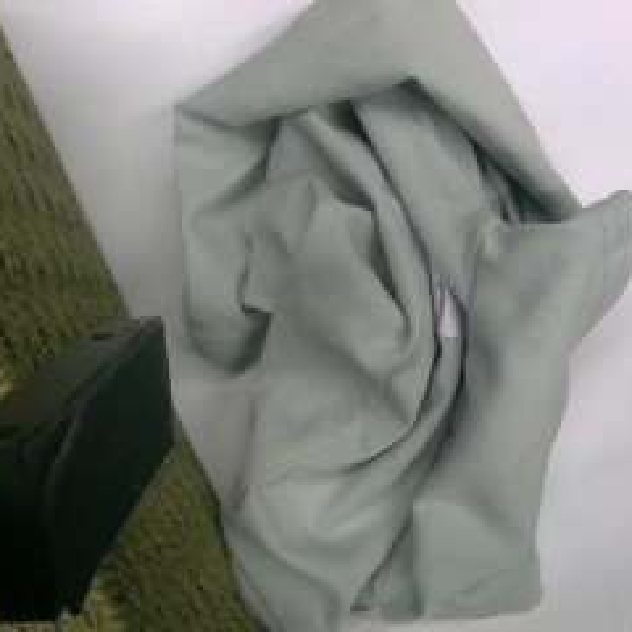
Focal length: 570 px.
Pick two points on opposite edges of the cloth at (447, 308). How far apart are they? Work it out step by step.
Actual size ≈ 16.5 cm
Edge pixels: (185, 323), (614, 299)
Size in the image = √((614 - 185)² + (323 - 299)²) = 430 px
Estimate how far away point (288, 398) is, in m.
0.21
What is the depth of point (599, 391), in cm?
27.3
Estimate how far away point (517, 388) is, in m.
0.18
